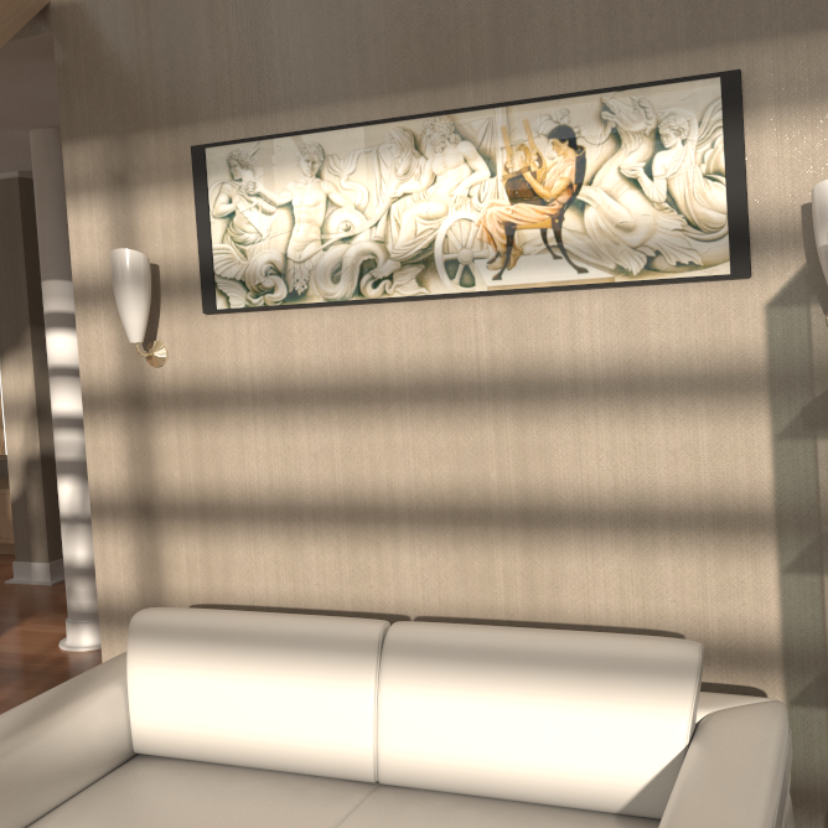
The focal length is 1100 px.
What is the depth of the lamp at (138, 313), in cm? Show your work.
Opposite edges: (128, 248), (150, 366)
Actual size ~ 35.2 cm
Apparent size = sqrt((150 - 128)**2 + (366 - 248)**2) = 120 px
Distance from the camera = focal length * actual size / apparent size = 1100 * 35.2 / 120 = 322.7 cm
